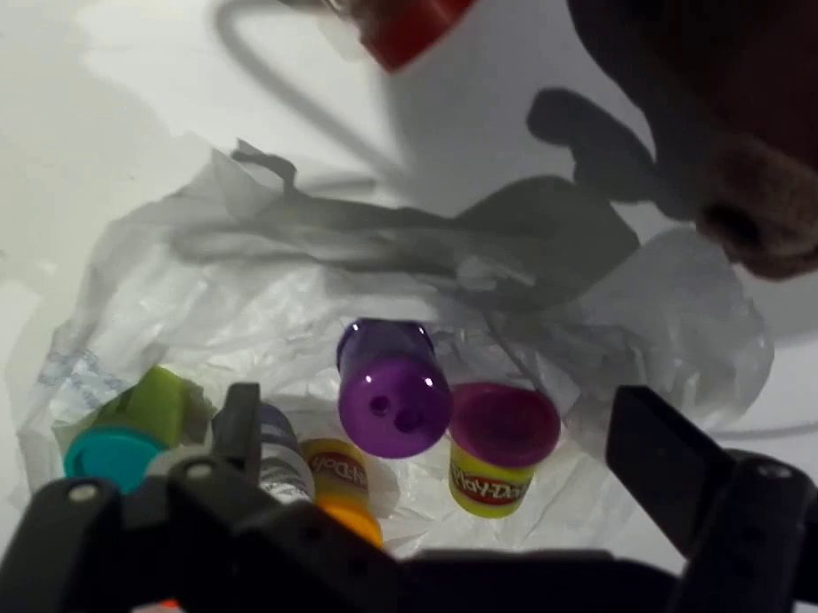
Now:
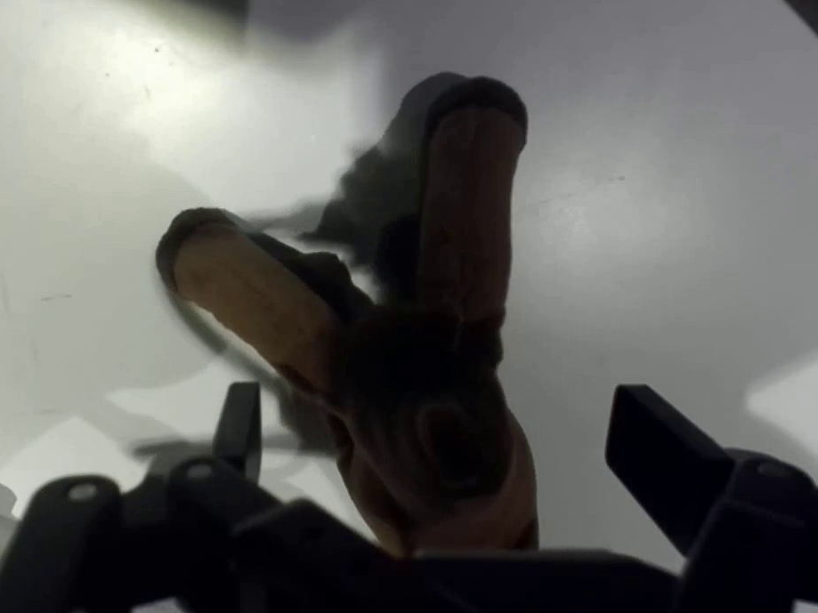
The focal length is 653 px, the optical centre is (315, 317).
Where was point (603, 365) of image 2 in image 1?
out of view
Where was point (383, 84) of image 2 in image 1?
out of view
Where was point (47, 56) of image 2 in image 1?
out of view
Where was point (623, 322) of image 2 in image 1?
out of view
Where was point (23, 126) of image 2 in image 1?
out of view
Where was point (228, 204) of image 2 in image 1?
out of view
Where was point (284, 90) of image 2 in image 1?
out of view
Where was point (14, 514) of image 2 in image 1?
[293, 186]
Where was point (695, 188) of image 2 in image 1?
out of view
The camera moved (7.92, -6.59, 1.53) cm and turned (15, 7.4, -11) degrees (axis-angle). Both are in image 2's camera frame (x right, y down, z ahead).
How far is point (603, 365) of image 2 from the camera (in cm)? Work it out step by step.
Same point in image 1: out of view, so can't triangulate
Estimated depth ≈ 24.2 cm
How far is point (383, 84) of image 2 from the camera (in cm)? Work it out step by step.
Same point in image 1: out of view, so can't triangulate
Estimated depth ≈ 21.5 cm
